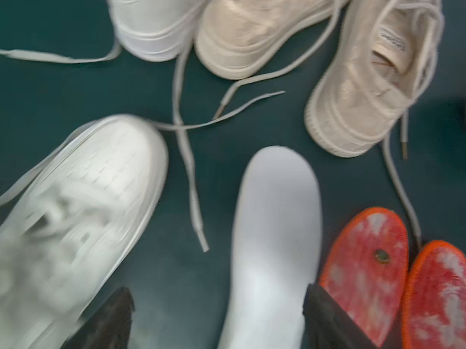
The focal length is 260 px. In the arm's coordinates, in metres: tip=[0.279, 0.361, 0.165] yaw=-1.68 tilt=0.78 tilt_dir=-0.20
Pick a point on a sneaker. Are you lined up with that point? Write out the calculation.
Sneaker: pixel (384, 15)
Where the gripper would land if lowered vertically: (202, 270)
Offset right in the picture ≈ 0.158 m
Offset up in the picture ≈ 0.210 m
Picture right, in the arm's axes = (cos(yaw), sin(yaw)) = (cos(-1.68), sin(-1.68)) = (-0.109, -0.994)
Picture up, in the arm's axes = (-sin(yaw), cos(yaw)) = (0.994, -0.109)
Move = offset right × picture right + offset up × picture up = 0.158 × (-0.109, -0.994) + 0.210 × (0.994, -0.109) = (0.192, -0.180) m
New position = tip + move = (0.279, 0.361) + (0.192, -0.180) = (0.471, 0.181) m
Distance to move = √(0.192² + (-0.180)²) = 0.263 m
Lined up (within 0.02 m)? 0.263 ≥ 0.02, so no
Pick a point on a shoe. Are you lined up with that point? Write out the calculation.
Shoe: pixel (278, 218)
Where the gripper would land if lowered vertically: (202, 270)
Offset right in the picture ≈ 0.069 m
Offset up in the picture ≈ 0.044 m
Picture right, in the arm's axes = (cos(yaw), sin(yaw)) = (cos(-1.68), sin(-1.68)) = (-0.109, -0.994)
Picture up, in the arm's axes = (-sin(yaw), cos(yaw)) = (0.994, -0.109)
Move = offset right × picture right + offset up × picture up = 0.069 × (-0.109, -0.994) + 0.044 × (0.994, -0.109) = (0.036, -0.073) m
New position = tip + move = (0.279, 0.361) + (0.036, -0.073) = (0.315, 0.288) m
Distance to move = √(0.036² + (-0.073)²) = 0.081 m
Lined up (within 0.02 m)? 0.081 ≥ 0.02, so no
